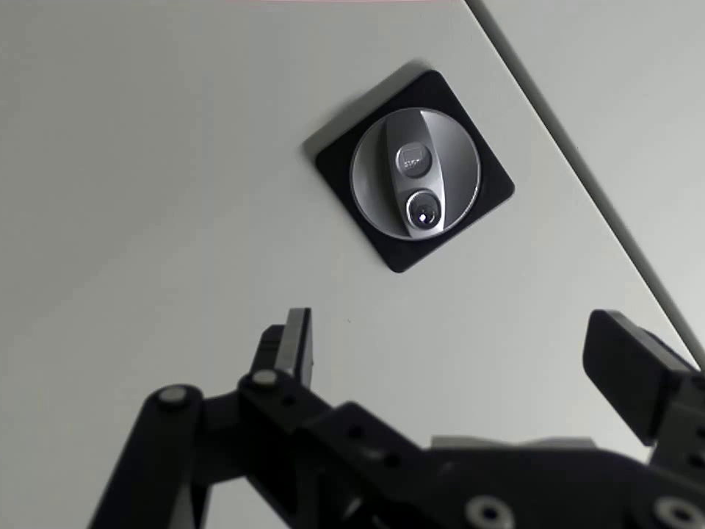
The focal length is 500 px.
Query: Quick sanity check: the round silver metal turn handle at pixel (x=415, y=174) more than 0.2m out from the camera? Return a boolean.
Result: true
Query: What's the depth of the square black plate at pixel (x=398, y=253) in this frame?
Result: 0.299m
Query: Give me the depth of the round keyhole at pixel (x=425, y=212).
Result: 0.282m
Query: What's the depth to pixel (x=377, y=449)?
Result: 0.085m
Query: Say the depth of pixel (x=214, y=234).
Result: 0.300m
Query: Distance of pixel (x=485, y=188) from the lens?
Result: 0.290m
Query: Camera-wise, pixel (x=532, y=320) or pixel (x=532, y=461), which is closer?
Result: pixel (x=532, y=461)
